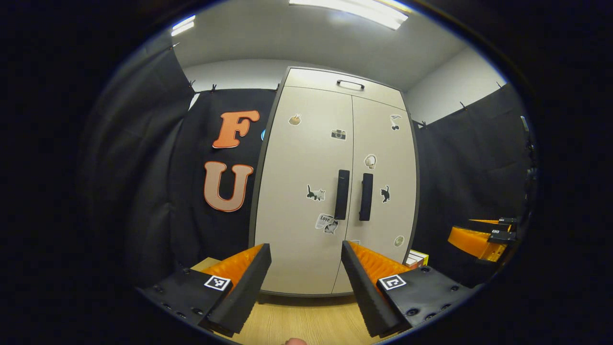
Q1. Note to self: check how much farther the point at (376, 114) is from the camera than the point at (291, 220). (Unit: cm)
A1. 9.3 centimeters.

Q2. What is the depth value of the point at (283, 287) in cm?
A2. 36.9 centimeters.

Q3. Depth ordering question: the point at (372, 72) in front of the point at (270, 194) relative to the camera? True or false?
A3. False.

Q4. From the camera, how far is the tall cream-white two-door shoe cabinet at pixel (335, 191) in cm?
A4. 42.5 centimeters.

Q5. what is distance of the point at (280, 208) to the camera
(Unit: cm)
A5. 40.5 centimeters.

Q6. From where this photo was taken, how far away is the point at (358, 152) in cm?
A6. 45.3 centimeters.

